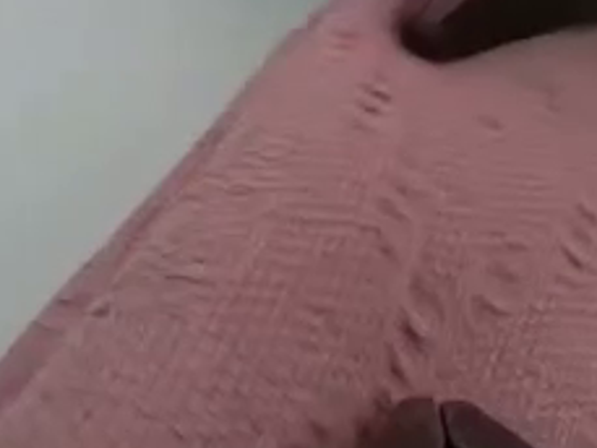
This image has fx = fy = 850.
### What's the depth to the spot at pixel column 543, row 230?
132 millimetres.

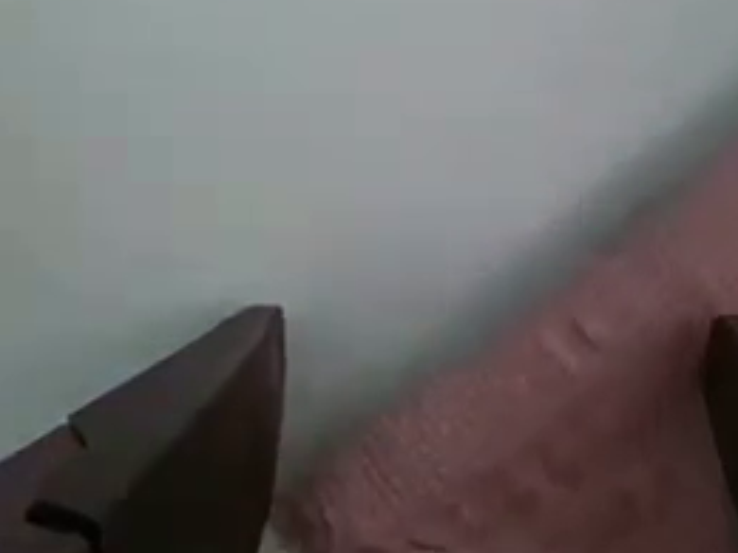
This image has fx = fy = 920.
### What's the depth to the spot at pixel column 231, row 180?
114 millimetres.

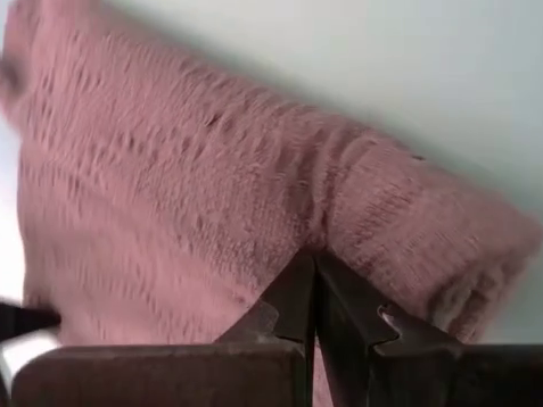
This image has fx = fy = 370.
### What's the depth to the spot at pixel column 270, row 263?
112 millimetres.

